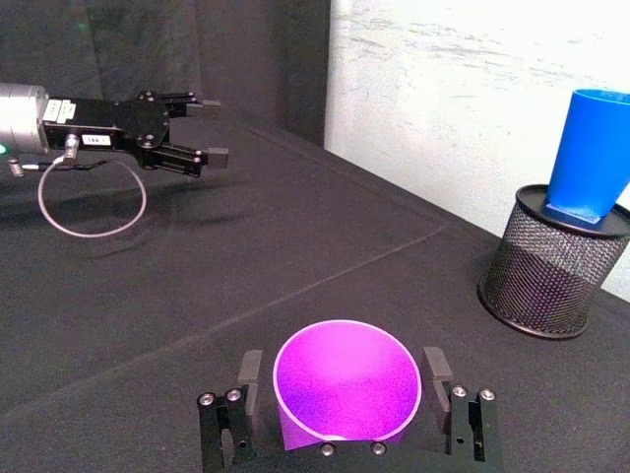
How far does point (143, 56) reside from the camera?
723 millimetres

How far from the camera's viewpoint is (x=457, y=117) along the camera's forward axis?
2.468ft

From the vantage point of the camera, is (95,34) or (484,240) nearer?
(484,240)

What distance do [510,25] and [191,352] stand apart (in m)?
0.687

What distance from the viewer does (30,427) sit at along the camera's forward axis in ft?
0.721

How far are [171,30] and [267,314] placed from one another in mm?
664

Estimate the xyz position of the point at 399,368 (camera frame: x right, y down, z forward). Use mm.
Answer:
(36, 55, 163)

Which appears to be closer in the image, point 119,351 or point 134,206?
point 119,351

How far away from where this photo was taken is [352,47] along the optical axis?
3.099ft

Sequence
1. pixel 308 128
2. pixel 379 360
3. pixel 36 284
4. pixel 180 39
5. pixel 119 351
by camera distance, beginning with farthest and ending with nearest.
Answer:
pixel 308 128 → pixel 180 39 → pixel 36 284 → pixel 119 351 → pixel 379 360

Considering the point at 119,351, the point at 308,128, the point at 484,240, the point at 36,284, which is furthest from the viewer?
the point at 308,128

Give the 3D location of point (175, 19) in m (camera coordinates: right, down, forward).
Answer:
(-0.263, -0.413, 0.729)

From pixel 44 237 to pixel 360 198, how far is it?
357 mm

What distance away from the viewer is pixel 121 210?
436 mm

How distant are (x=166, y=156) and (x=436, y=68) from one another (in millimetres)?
623

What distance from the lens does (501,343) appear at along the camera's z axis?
0.302m

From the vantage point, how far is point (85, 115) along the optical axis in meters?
0.331

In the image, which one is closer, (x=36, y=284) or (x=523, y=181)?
(x=36, y=284)

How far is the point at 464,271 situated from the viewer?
382 millimetres

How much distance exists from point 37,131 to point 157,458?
26.9cm

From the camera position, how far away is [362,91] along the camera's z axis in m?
0.953

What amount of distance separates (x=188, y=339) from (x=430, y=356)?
0.634ft

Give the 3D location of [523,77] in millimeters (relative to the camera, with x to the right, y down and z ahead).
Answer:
(342, -262, 630)
